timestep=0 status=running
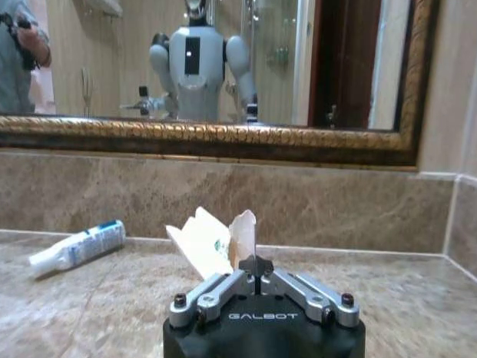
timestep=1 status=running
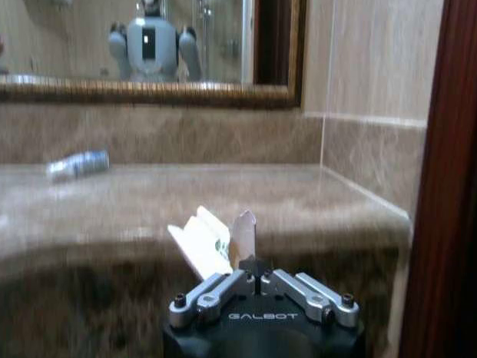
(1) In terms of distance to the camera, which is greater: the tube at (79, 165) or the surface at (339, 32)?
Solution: the surface at (339, 32)
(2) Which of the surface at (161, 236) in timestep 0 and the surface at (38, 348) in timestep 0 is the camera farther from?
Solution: the surface at (161, 236) in timestep 0
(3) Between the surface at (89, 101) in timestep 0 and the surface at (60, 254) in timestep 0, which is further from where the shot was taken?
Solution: the surface at (89, 101) in timestep 0
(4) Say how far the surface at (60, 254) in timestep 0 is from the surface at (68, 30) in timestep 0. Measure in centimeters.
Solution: about 222 centimeters
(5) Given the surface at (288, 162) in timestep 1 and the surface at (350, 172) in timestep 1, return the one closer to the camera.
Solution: the surface at (350, 172) in timestep 1
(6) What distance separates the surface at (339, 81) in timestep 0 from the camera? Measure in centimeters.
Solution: about 144 centimeters
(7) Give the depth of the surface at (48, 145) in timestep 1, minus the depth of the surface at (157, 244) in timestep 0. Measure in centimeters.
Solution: 20 centimeters
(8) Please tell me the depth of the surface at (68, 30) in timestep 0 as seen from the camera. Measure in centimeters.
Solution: about 206 centimeters
